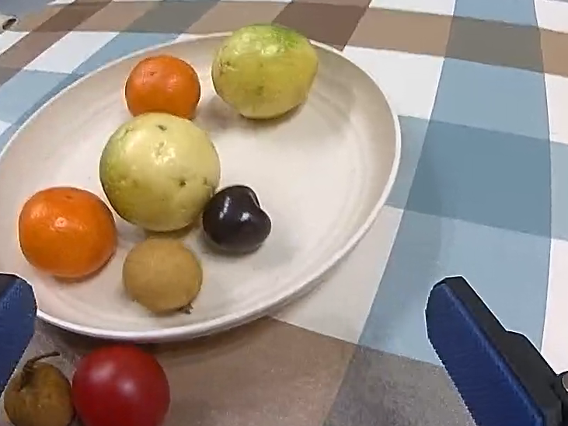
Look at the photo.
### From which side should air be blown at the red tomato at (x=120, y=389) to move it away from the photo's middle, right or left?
right

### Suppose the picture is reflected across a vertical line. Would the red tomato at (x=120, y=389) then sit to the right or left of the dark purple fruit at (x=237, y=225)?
right

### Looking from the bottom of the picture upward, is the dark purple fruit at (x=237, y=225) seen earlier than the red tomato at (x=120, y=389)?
no

